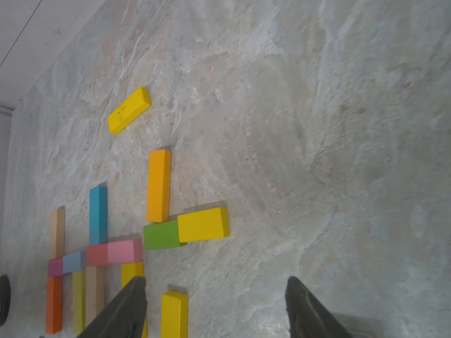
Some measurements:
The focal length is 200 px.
> I need to center on the orange block at pixel x=158, y=186. Shift left or right?
left
> left or right of the gripper, the crosswise green block at pixel x=162, y=235?
left
> Determine the axial distance between the fingertips and the orange block at pixel x=158, y=186.
around 0.166 meters
